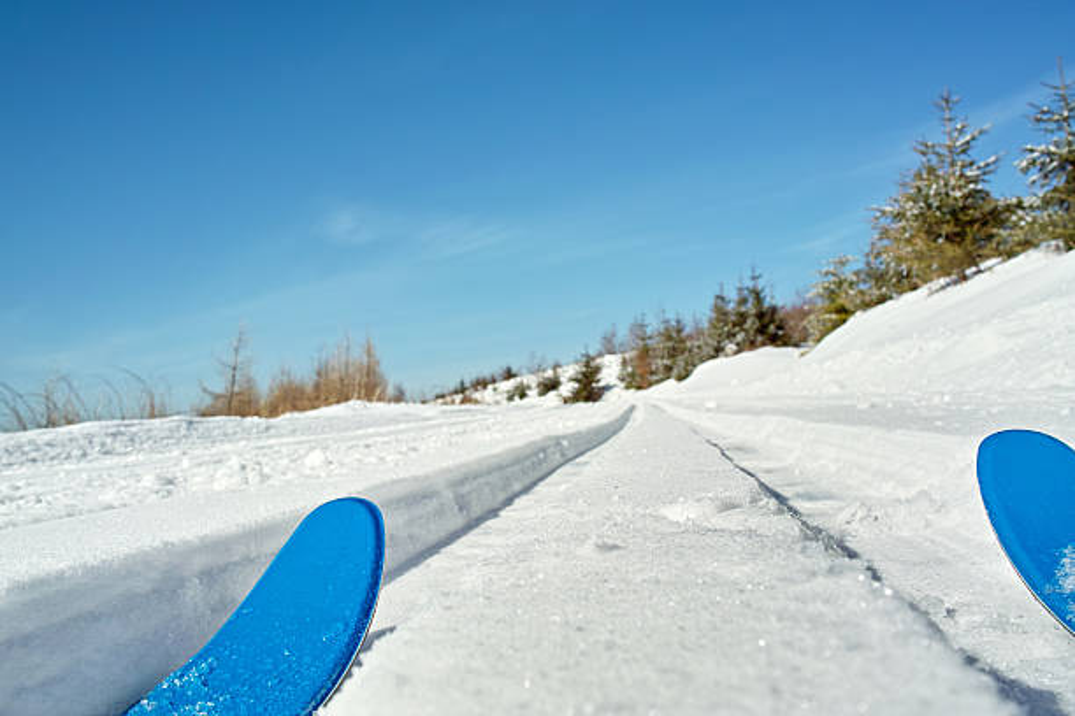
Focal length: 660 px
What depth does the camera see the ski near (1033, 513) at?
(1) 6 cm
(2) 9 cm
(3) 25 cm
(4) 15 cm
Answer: 3
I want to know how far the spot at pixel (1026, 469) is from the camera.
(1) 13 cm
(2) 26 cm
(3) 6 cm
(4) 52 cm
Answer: 2
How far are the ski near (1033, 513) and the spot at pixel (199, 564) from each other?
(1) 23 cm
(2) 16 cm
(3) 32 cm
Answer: 3
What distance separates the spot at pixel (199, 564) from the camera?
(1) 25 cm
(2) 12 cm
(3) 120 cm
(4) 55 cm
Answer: 1
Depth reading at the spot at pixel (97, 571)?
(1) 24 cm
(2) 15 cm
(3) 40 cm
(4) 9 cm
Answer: 1
